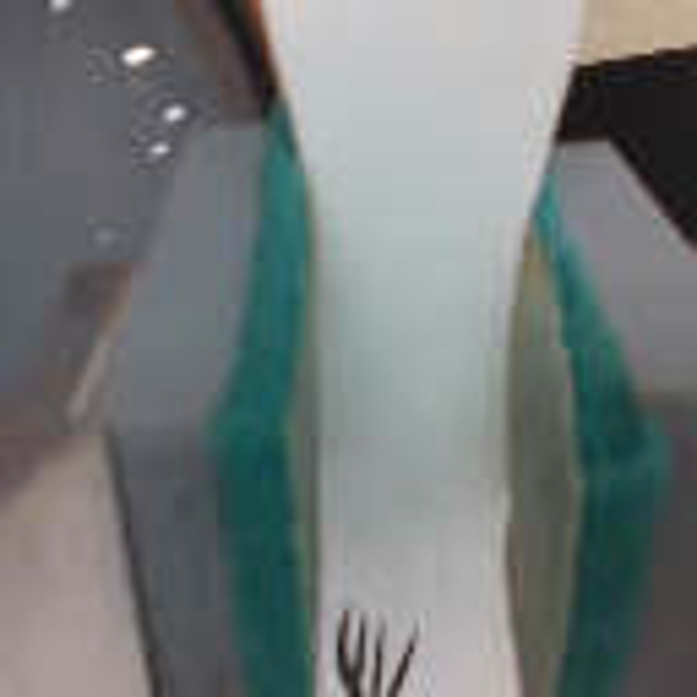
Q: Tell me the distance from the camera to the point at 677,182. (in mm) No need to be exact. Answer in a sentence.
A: The point at 677,182 has a depth from the camera of 211 millimetres.
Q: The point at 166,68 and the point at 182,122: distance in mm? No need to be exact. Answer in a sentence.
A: distance from the point at 166,68 to the point at 182,122 is roughly 12 millimetres
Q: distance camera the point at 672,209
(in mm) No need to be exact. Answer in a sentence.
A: In camera coordinates, the point at 672,209 has a depth of 213 millimetres.
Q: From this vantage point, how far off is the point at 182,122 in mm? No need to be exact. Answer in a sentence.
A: The estimated depth of the point at 182,122 from the camera is 192 millimetres.
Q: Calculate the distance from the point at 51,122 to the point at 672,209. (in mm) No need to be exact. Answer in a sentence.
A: Taking depth into account, the point at 51,122 and the point at 672,209 are 191 millimetres apart.
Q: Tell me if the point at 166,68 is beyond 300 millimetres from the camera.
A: No
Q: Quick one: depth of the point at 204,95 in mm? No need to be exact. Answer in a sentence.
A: The depth of the point at 204,95 is 188 millimetres.
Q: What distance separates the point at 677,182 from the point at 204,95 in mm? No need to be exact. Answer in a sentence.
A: Between the point at 677,182 and the point at 204,95, the distance is 147 millimetres.
